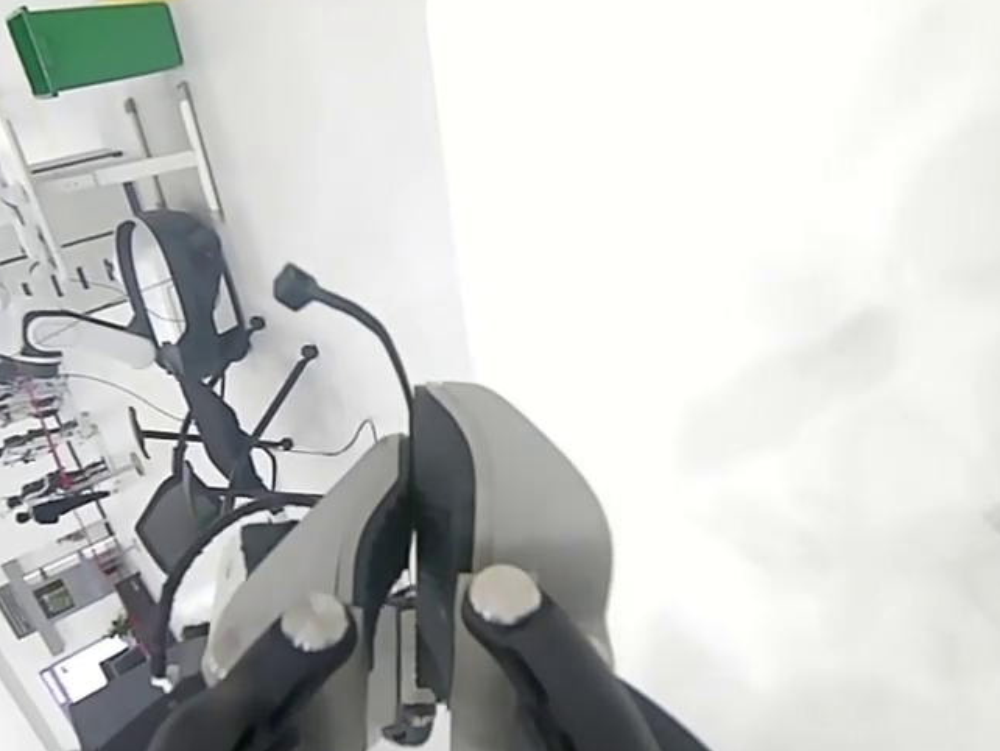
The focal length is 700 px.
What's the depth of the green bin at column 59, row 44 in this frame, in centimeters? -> 215.7
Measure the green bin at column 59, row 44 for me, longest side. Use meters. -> 0.491
